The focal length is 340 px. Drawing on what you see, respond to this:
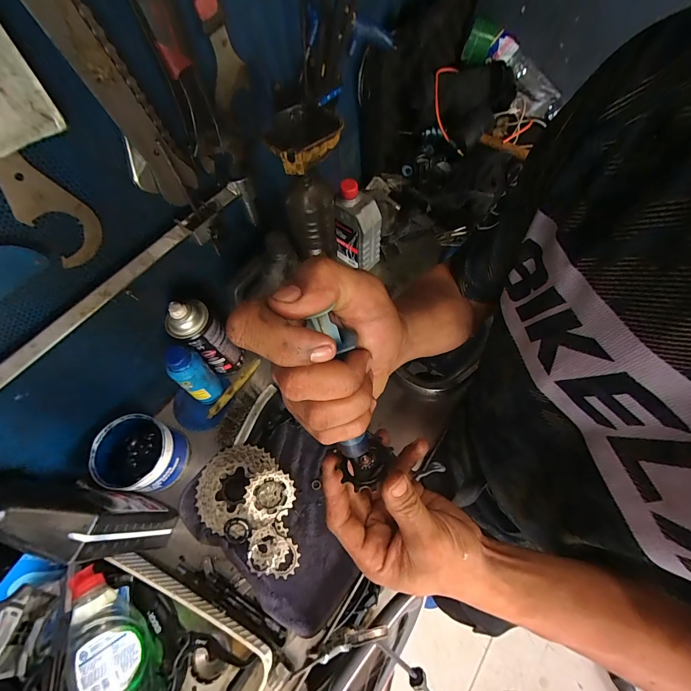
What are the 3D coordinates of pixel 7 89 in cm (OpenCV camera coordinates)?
(-26.4, -20.0, 26.4)

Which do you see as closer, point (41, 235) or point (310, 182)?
point (41, 235)

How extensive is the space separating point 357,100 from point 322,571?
2.477 ft

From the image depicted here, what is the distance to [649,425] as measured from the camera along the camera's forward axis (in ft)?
0.68

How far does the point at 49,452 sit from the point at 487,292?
59.4cm

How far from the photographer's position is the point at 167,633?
394 millimetres

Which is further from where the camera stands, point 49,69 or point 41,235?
point 41,235

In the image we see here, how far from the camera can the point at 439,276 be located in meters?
0.38

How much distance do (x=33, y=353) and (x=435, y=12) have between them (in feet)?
2.58

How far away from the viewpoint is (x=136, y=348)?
0.50 meters

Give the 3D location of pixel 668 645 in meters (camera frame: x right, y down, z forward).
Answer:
(0.239, 0.222, 0.249)

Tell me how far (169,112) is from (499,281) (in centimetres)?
38.0

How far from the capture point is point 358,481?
23.7cm

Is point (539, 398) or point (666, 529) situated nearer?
point (666, 529)

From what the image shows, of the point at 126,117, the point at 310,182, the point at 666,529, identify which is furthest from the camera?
the point at 310,182

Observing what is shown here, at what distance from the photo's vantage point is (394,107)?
0.66 m

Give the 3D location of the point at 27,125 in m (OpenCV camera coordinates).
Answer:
(-0.265, -0.183, 0.281)

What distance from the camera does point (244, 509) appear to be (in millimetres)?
495

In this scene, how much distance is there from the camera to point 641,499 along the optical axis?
221 mm

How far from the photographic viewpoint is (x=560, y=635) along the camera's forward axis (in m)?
0.25

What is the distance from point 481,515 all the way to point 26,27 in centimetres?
71.5

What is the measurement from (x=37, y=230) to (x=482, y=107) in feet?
2.75

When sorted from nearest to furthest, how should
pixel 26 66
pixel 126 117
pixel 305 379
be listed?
1. pixel 305 379
2. pixel 26 66
3. pixel 126 117
